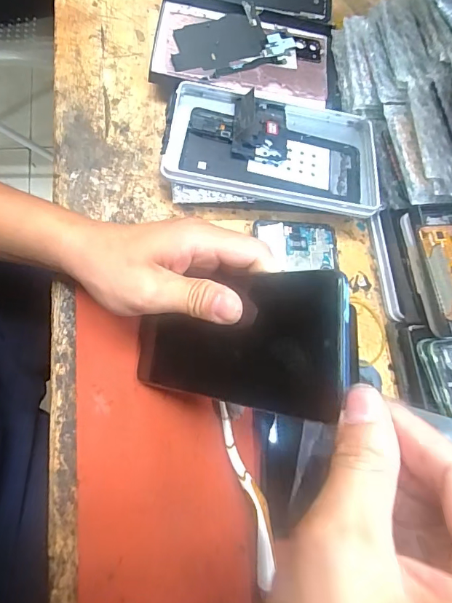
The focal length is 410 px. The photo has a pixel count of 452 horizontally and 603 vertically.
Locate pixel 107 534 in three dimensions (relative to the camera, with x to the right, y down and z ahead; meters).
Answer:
(-0.079, 0.144, 0.295)

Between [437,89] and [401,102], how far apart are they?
0.127ft

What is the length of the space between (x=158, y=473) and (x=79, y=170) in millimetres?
241

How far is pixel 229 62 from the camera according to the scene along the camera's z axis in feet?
1.147

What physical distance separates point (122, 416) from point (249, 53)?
0.335 meters

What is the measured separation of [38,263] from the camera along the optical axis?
0.921ft

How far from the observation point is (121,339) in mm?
316

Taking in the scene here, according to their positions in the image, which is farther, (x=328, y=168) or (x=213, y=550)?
(x=328, y=168)

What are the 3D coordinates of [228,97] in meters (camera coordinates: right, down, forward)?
(0.002, -0.189, 0.349)

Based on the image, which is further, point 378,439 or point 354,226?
point 354,226

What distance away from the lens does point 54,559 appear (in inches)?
11.54

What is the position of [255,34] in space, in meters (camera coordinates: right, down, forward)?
(0.030, -0.262, 0.360)

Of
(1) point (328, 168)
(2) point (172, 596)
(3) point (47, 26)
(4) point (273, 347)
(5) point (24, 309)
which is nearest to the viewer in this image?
(4) point (273, 347)

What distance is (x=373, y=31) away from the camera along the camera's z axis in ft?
1.093

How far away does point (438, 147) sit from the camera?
0.981 ft

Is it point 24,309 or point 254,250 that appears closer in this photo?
point 254,250

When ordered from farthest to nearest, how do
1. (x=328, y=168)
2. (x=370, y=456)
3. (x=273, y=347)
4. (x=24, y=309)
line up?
1. (x=24, y=309)
2. (x=328, y=168)
3. (x=273, y=347)
4. (x=370, y=456)

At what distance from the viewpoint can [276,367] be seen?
0.240 meters

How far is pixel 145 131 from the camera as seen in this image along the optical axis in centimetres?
34.9

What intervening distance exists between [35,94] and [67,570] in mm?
1125

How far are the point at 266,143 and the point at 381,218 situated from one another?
124 millimetres

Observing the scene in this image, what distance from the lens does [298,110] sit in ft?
1.188

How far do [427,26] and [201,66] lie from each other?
7.32 inches
